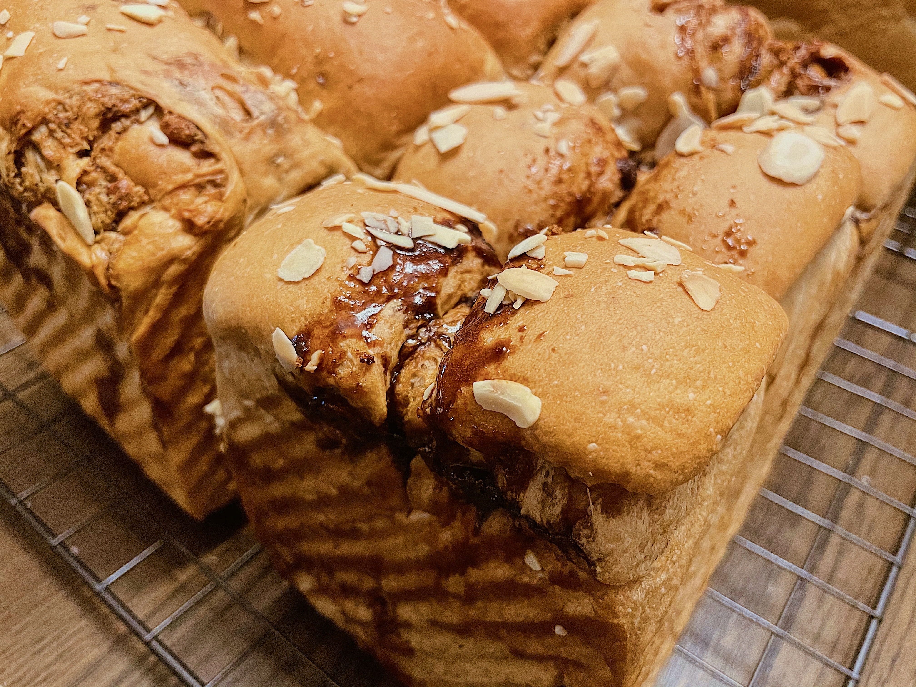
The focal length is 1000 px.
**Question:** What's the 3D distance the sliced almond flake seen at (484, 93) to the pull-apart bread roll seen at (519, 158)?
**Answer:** about 1.0in

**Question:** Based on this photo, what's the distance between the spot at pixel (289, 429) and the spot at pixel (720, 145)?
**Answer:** about 4.5in

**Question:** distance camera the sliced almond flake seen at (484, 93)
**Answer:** about 9.7in

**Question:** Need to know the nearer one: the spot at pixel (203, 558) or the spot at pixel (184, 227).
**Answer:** the spot at pixel (184, 227)

